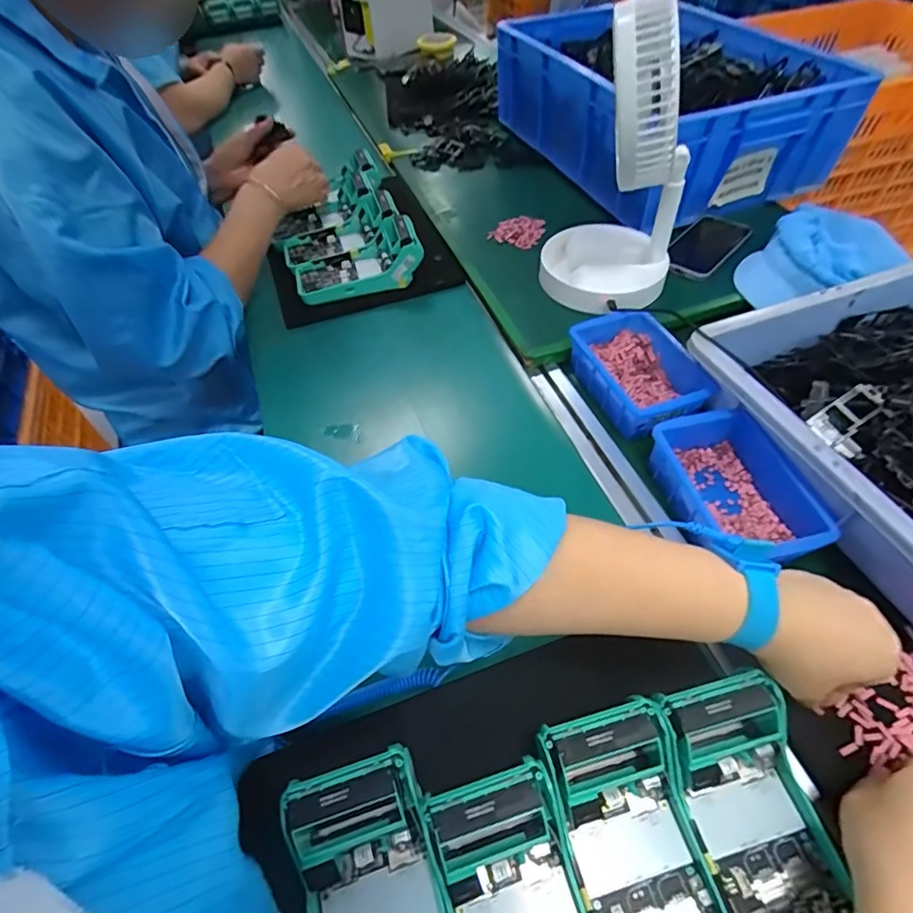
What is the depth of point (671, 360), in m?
0.533
